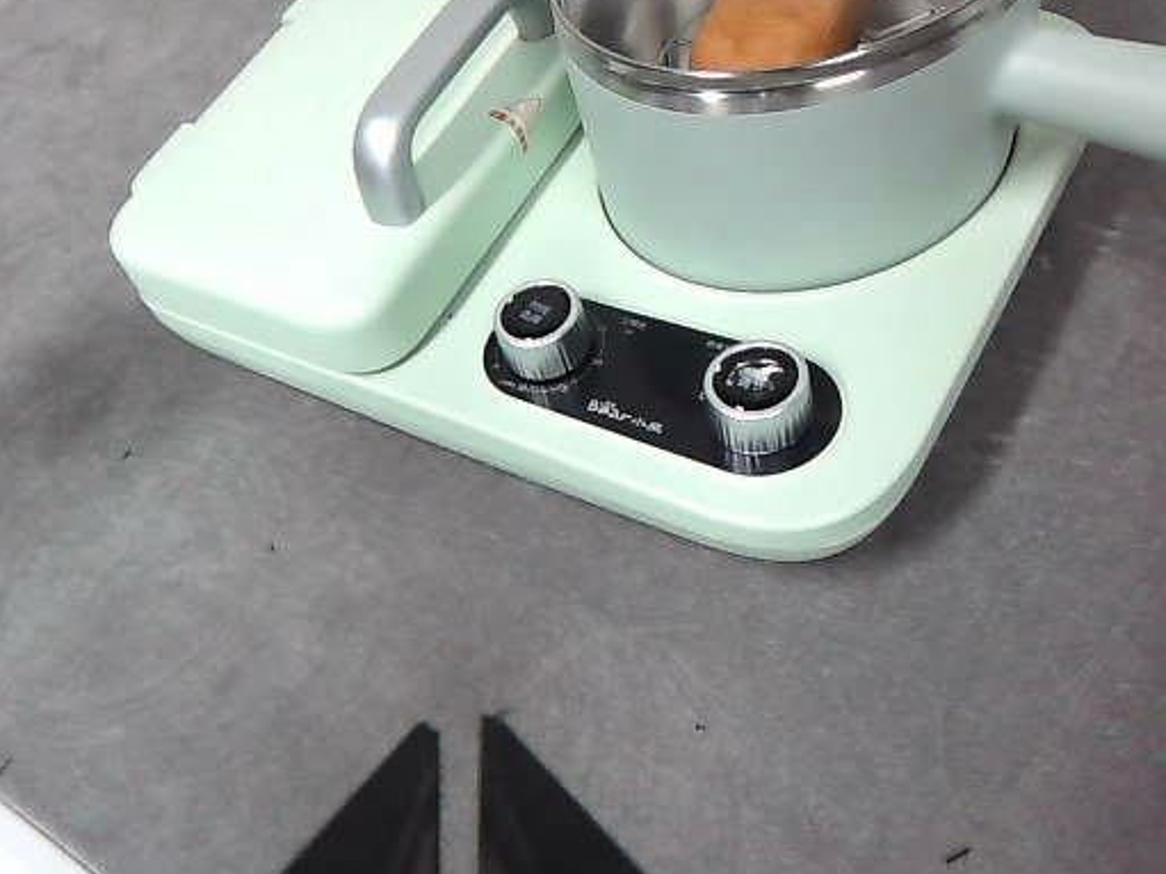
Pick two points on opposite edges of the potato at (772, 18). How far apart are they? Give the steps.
Real size ~ 4.8 cm
Endpoints: (703, 18), (861, 18)
Size in pixels = 861 - 703 = 158 px
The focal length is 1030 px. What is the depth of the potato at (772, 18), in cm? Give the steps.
Distance = focal length * real size / size in pixels = 1030 * 4.8 / 158 = 31.3 cm
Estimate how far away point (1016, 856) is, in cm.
30.6
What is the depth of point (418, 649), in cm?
40.2
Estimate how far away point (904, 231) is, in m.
0.349
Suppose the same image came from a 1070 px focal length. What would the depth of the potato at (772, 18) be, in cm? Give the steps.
Distance = focal length * real size / size in pixels = 1070 * 4.8 / 158 = 32.5 cm
